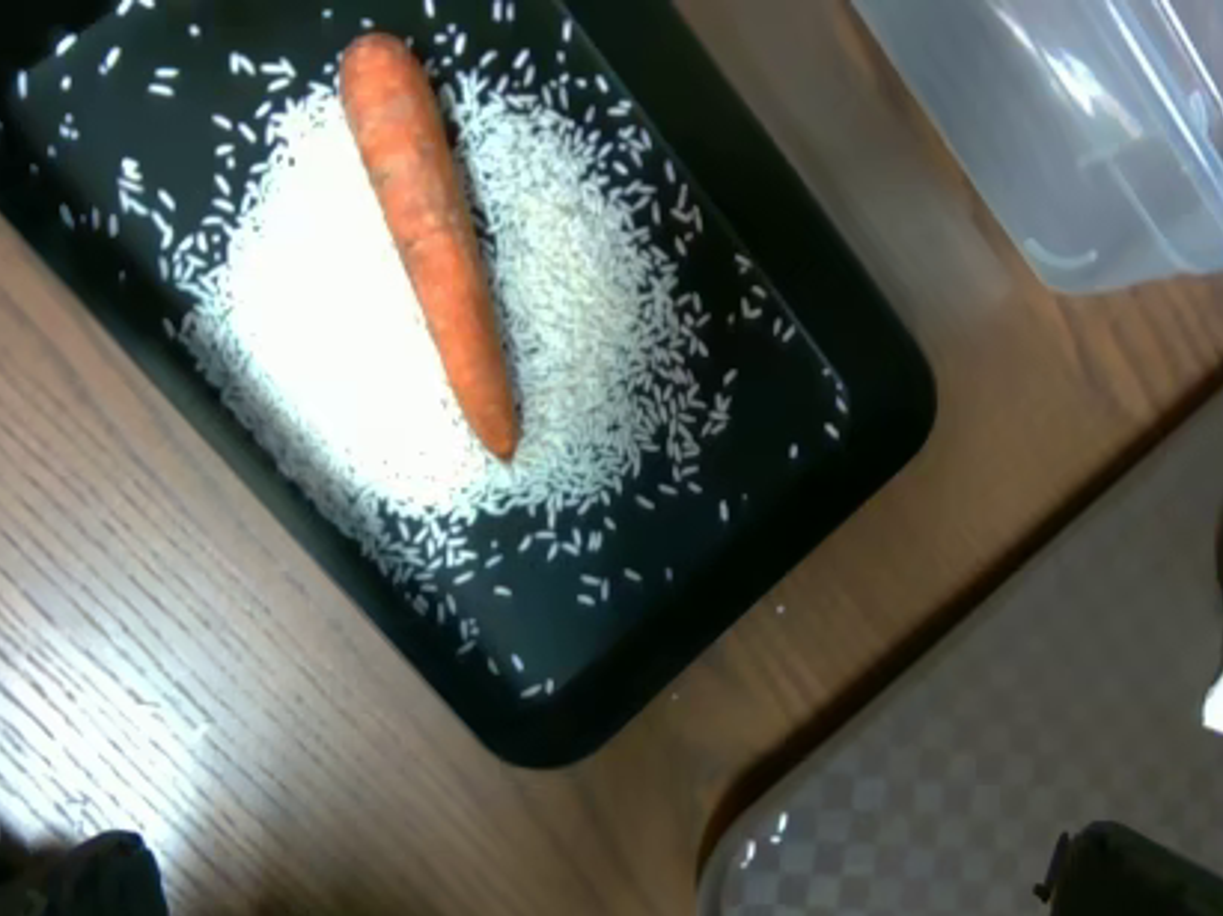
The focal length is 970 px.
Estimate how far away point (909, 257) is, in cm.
35.2
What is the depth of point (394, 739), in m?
0.317
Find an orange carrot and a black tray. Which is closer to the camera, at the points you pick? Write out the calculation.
Orange carrot: at (388, 90), depth ≈ 27.8 cm
Black tray: at (843, 376), depth ≈ 34.3 cm
Comparison: 27.8 < 34.3
Closer: orange carrot
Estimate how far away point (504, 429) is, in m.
0.306
